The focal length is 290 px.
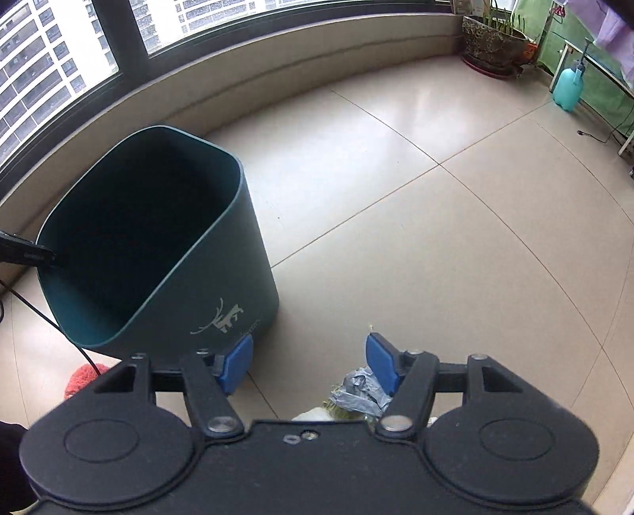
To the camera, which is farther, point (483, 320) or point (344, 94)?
point (344, 94)

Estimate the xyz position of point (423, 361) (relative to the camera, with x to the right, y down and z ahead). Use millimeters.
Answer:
(36, 29, 88)

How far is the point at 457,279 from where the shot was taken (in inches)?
20.42

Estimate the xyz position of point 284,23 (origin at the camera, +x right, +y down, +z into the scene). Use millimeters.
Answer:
(-82, -745, 651)

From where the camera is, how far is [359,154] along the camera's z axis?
2.207 ft

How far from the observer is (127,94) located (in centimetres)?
56.0

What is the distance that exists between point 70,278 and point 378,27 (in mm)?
1124

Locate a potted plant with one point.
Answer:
(495, 43)

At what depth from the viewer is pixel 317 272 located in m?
0.544

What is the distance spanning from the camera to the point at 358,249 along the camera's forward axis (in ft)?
1.838

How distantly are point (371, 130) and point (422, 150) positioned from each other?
0.145 meters

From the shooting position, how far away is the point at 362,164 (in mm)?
656

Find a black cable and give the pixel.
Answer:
(47,319)

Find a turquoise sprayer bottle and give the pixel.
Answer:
(568, 85)

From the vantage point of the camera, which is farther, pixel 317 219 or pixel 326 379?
pixel 317 219

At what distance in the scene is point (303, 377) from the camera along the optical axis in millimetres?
463

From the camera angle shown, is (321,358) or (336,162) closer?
(321,358)

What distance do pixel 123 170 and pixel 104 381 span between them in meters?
0.381

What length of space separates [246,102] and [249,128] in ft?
0.329

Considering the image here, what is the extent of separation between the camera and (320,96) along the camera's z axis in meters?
0.799

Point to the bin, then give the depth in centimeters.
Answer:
(222,277), 26.8 centimeters
